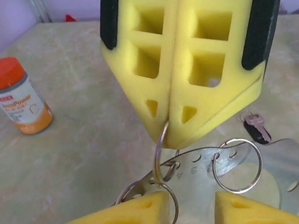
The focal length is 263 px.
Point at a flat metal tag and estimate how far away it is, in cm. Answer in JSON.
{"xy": [279, 169], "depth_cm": 30.7}
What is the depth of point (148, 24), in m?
0.09
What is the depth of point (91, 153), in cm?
35.8
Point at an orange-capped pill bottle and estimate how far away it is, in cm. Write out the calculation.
Pixel: (16, 96)
Edges: (1, 107), (31, 84)
Span in the image = √((31 - 1)² + (107 - 84)²) = 38 px
Real span ≈ 5.0 cm
Distance = focal length × real span / span in the image = 263 × 5.0 / 38 = 34.6 cm
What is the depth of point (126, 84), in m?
0.08
